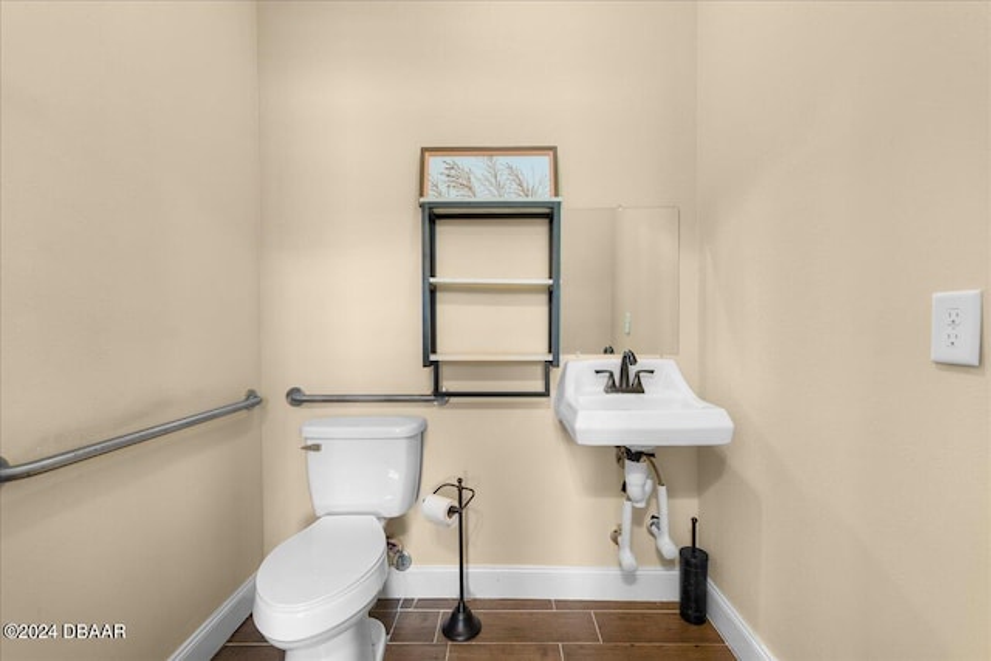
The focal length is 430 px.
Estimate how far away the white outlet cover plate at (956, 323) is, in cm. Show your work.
Endpoints: (956, 290), (955, 365)
True span ≈ 12.9 cm
Span in pixels = √((956 − 955)² + (365 − 290)²) = 75 px
Depth = focal length × true span / span in pixels = 430 × 12.9 / 75 = 74.0 cm
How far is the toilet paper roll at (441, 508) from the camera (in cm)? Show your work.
Endpoints: (420, 508), (457, 508)
True span ≈ 13.4 cm
Span in pixels = 457 − 420 = 37 px
Depth = focal length × true span / span in pixels = 430 × 13.4 / 37 = 155.7 cm
